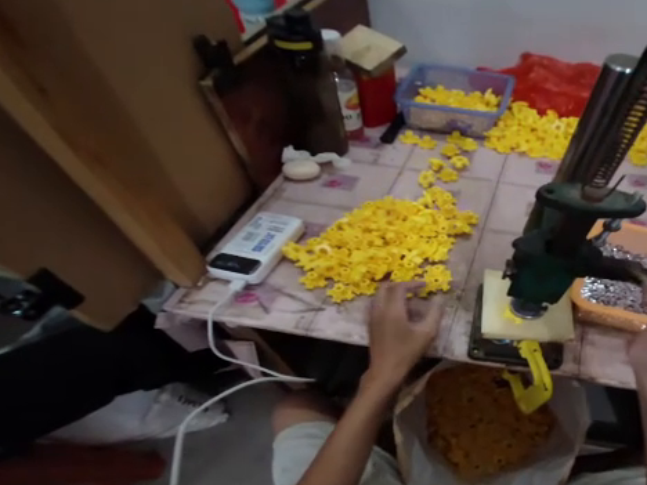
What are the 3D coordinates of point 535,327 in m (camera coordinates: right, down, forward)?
(0.233, 0.121, 0.437)

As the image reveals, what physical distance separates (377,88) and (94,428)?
3.710 ft

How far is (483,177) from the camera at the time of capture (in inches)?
29.81

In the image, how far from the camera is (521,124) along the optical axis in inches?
33.31

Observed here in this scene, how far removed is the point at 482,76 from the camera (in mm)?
964

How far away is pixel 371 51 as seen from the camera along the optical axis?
2.703ft

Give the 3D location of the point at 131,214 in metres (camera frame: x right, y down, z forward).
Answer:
(-0.190, -0.030, 0.562)

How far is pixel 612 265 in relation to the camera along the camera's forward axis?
0.348 meters

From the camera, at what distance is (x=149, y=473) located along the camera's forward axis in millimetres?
1137

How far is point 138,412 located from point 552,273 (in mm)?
1103

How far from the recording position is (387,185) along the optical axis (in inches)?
30.62

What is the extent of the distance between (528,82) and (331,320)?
0.796 m

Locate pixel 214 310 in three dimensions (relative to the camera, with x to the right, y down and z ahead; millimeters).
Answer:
(-129, 116, 591)

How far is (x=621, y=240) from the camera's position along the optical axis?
55.6 cm

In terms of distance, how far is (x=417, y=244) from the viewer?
0.618 metres

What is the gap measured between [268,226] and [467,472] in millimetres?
715
